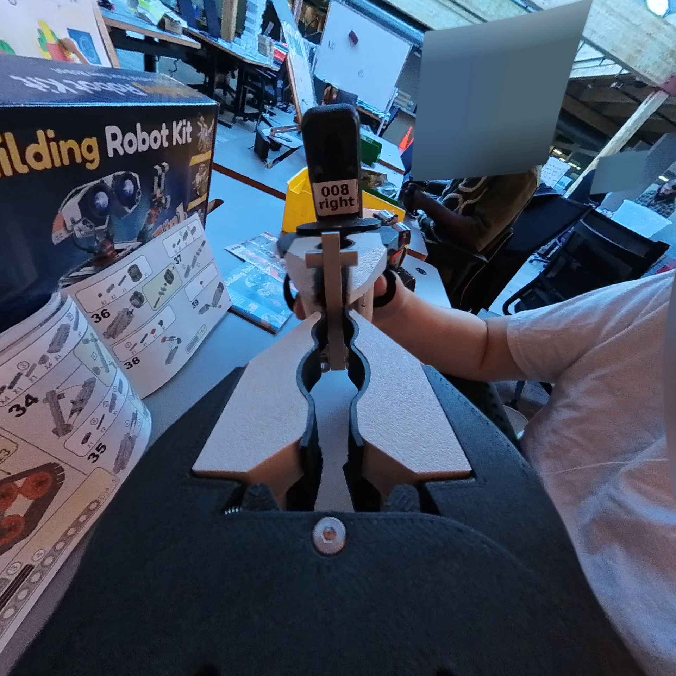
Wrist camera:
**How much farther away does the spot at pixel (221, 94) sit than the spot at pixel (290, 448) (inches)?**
about 161.2 inches

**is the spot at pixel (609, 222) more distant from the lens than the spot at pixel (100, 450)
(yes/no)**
yes

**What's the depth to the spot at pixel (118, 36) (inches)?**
about 67.8 inches

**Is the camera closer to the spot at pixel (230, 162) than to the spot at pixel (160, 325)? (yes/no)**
no

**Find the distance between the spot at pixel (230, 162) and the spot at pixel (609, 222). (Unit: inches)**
about 63.6 inches

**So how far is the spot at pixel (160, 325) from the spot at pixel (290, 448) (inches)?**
about 10.5 inches

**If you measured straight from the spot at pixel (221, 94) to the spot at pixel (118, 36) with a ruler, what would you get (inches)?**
about 119.1 inches

